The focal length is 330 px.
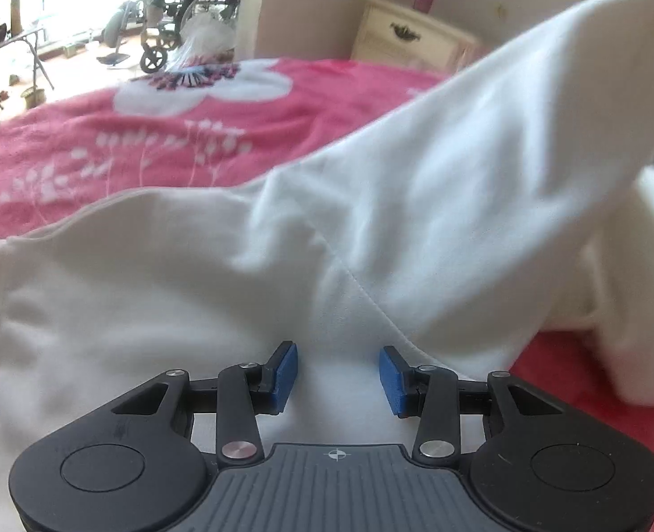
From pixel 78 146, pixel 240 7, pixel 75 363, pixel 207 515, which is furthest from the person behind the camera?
pixel 240 7

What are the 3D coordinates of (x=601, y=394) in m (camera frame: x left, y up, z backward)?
(-0.200, -0.092, -0.171)

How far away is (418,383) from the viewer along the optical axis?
0.10m

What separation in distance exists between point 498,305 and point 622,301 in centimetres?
12.2

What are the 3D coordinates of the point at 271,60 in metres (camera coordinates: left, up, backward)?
(0.075, 0.271, -0.382)

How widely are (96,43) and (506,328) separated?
2.84m

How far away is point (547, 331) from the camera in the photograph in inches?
7.72

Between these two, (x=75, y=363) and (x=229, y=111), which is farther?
(x=229, y=111)

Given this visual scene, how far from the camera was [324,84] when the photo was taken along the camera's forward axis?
1.175ft

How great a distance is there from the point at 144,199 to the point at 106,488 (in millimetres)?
165

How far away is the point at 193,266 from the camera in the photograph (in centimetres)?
16.1

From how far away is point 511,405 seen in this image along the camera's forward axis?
7.0 cm

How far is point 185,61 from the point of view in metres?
1.18

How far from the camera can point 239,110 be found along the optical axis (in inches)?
11.14

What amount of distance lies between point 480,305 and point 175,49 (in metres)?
1.79

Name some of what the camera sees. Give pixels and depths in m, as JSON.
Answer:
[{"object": "white sweatshirt", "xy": [159, 284], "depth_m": 0.156}, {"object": "pink flowered bedspread", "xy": [114, 128], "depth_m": 0.234}]

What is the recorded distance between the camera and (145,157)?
8.65 inches

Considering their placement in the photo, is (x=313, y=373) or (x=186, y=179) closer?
(x=313, y=373)
